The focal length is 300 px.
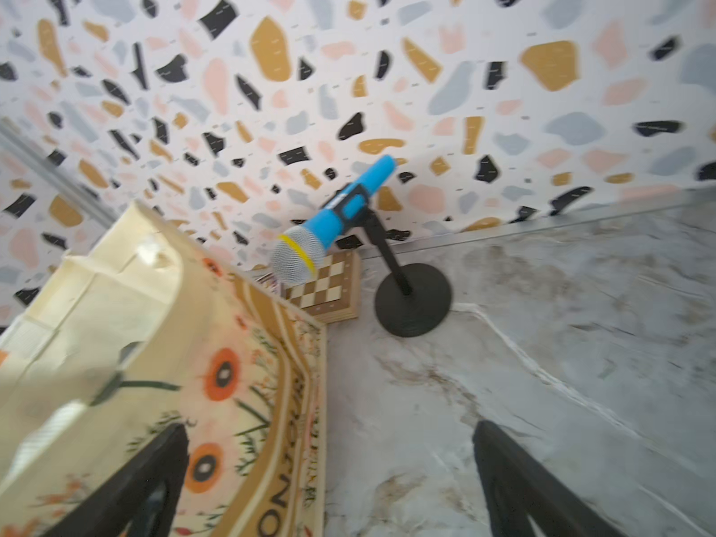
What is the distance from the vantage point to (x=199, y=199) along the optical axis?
58.5 cm

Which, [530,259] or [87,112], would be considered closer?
[530,259]

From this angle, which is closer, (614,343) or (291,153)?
(614,343)

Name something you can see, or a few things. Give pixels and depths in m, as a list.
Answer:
- blue mic (327, 223): 0.300 m
- black stand (413, 302): 0.435 m
- chessboard (322, 287): 0.509 m

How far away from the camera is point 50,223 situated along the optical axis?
58.4 cm

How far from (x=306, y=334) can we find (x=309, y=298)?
0.316ft

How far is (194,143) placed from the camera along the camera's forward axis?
0.49 meters

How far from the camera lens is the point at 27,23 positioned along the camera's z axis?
1.283ft

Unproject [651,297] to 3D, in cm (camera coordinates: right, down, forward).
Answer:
(29.8, 2.7, 33.7)

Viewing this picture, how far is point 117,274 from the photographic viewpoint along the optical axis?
0.945ft

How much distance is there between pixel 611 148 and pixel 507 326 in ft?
0.80

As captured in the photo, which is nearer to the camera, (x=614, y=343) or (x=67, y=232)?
(x=614, y=343)

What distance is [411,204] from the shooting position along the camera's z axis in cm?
51.1

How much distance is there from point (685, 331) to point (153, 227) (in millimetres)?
490

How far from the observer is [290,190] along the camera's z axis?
0.53m

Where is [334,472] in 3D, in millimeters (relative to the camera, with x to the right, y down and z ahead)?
(-29, 225, 356)

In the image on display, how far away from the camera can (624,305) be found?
13.46 inches

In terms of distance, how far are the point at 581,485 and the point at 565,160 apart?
344 mm
